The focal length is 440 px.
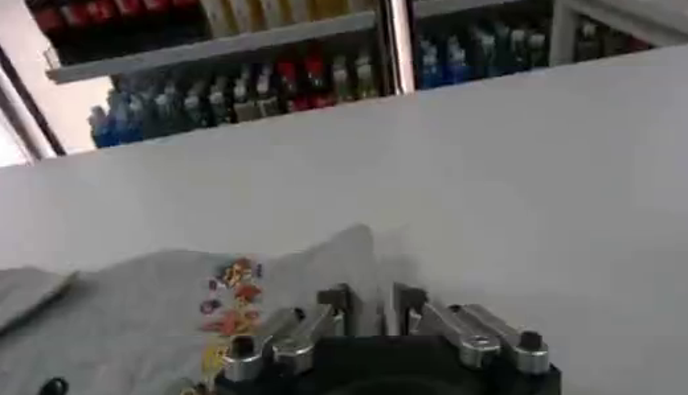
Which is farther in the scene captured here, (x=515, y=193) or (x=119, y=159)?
(x=119, y=159)

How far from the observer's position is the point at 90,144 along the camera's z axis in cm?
201.6

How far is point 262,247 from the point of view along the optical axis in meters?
0.306

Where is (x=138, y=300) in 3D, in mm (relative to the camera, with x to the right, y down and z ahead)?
(-126, 63, 271)

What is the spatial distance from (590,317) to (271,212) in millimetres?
225

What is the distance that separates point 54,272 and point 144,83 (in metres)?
1.238

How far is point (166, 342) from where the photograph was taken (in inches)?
9.39

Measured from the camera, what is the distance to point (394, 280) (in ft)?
0.844

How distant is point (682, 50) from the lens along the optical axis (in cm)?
45.1

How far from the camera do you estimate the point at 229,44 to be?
1.152 metres

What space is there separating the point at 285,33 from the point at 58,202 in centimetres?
84.9

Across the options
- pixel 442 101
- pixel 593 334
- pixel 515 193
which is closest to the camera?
pixel 593 334

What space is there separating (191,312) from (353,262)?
0.098 m

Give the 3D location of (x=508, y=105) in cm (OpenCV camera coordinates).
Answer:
(15.9, -8.9, 41.6)

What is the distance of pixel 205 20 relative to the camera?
3.867 ft

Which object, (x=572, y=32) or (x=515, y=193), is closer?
(x=515, y=193)

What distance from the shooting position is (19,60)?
182.1 centimetres

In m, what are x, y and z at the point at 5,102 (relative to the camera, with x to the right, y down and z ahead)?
(-1.420, -0.399, 1.893)

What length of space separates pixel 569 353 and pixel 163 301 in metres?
0.225

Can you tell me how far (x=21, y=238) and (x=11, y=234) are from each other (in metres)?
0.018

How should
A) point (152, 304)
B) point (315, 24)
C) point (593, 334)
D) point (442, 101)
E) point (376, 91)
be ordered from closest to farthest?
point (593, 334) < point (152, 304) < point (442, 101) < point (315, 24) < point (376, 91)

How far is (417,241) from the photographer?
0.282 meters

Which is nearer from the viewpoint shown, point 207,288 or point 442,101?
point 207,288
